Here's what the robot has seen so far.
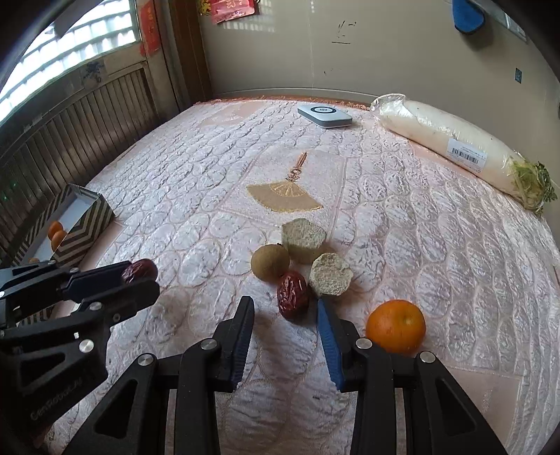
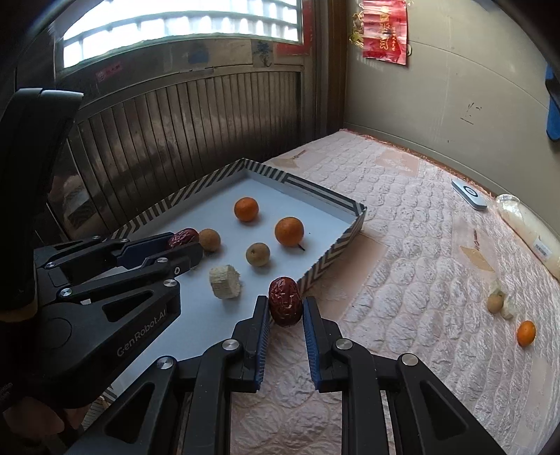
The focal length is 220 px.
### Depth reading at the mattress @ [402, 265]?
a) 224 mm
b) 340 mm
a

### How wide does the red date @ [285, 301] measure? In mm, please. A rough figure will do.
19 mm

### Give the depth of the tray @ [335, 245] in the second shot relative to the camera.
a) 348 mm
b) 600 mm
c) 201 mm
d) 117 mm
c

